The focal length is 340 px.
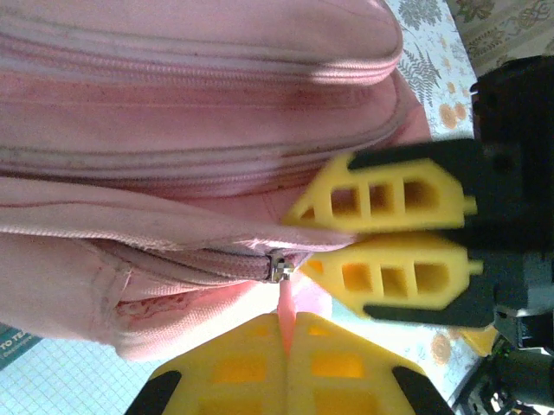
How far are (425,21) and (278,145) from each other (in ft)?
1.73

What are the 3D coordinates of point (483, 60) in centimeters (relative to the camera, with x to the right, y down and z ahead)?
(37.3, -27.1, 61.1)

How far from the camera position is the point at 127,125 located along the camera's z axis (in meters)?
0.11

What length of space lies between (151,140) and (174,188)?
0.02 m

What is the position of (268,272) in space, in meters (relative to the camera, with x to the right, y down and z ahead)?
(-0.003, 0.020, 0.104)

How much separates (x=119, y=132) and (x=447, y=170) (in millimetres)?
103

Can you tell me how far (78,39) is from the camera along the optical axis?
10.1 centimetres

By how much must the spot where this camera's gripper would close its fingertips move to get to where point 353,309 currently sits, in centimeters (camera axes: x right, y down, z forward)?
(2.4, 0.2, 2.5)

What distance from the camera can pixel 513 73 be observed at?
0.10 m

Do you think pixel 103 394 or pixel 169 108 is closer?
pixel 169 108

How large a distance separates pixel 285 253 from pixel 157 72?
7.3 cm

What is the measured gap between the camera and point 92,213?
86 millimetres

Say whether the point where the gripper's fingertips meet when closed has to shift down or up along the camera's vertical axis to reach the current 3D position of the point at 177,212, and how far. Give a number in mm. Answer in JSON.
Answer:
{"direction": "up", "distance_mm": 33}

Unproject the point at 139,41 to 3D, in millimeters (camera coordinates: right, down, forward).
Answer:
(-45, -54, 108)

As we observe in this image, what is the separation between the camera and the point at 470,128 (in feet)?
1.75

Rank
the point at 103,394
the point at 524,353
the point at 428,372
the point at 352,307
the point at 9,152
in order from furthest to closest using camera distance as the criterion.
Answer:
the point at 524,353, the point at 428,372, the point at 103,394, the point at 352,307, the point at 9,152

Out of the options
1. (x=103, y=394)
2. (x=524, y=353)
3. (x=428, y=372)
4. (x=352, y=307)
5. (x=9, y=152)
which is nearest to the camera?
(x=9, y=152)

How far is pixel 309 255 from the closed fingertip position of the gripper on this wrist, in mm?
31

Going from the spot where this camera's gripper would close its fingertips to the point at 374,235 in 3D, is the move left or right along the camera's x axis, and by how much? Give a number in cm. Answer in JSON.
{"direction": "right", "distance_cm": 3.1}

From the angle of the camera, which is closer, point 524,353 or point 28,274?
point 28,274

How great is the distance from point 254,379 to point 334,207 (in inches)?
2.45

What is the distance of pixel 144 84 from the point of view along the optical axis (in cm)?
11.2

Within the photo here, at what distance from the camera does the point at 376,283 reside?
0.11 meters

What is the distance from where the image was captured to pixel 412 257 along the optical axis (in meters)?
0.11

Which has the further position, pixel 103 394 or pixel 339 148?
pixel 103 394

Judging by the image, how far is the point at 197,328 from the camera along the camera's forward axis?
0.11m

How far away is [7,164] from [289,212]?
0.283 feet
